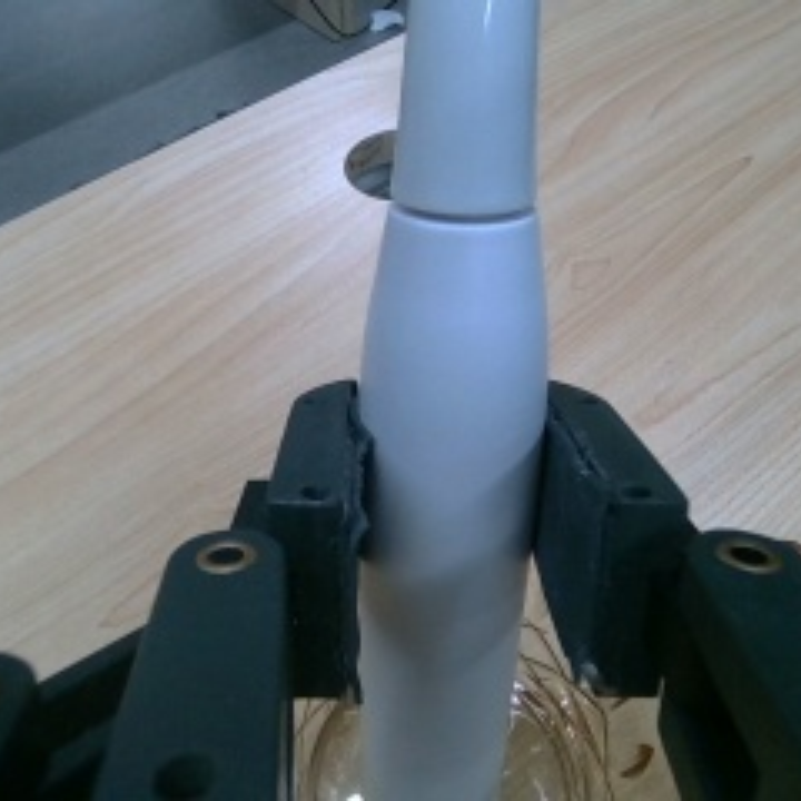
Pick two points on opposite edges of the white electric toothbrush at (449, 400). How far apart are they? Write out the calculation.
True span ≈ 2.3 cm
Opposite edges: (362, 400), (545, 400)
Span in pixels = 545 - 362 = 183 px
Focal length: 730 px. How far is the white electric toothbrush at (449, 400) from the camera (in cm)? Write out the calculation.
Depth = focal length · true span / span in pixels = 730 · 2.3 / 183 = 9.2 cm
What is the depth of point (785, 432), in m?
0.23
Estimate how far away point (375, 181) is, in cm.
31.8
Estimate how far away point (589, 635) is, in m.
0.08
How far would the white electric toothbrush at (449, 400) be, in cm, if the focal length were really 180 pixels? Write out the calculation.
Depth = focal length · true span / span in pixels = 180 · 2.3 / 183 = 2.3 cm
